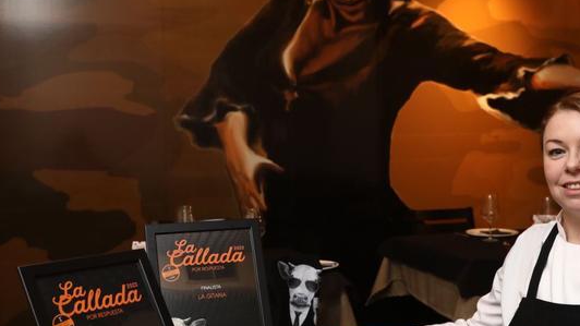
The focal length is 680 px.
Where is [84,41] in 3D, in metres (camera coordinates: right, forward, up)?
(-1.31, 4.55, 0.77)

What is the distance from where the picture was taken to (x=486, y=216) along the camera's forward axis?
384 centimetres

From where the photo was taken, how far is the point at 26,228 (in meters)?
4.48

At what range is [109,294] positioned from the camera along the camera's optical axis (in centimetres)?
119

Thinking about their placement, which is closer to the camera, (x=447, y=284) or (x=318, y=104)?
(x=447, y=284)

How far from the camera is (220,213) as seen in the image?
471cm

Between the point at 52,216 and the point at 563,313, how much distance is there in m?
3.71

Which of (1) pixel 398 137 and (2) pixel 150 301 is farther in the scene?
(1) pixel 398 137

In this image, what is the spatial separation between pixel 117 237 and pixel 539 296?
3.49m

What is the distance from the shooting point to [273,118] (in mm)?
4816

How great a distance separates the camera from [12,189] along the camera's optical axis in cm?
446

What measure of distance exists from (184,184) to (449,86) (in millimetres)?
2065

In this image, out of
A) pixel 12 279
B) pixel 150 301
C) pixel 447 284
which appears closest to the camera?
pixel 150 301

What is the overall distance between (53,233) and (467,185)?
9.62 feet

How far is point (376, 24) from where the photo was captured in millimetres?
4937

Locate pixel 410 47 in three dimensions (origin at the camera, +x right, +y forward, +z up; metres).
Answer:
(0.88, 4.98, 0.84)

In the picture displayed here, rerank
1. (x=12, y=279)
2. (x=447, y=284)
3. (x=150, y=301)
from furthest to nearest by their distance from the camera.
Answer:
(x=12, y=279), (x=447, y=284), (x=150, y=301)

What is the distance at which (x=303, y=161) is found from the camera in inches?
191

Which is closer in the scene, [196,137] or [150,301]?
[150,301]

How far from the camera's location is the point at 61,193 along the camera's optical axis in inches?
178

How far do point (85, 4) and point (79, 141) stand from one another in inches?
34.3

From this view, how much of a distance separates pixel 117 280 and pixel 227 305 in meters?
0.31

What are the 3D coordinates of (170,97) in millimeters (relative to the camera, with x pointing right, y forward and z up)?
(-789, 4646, 431)
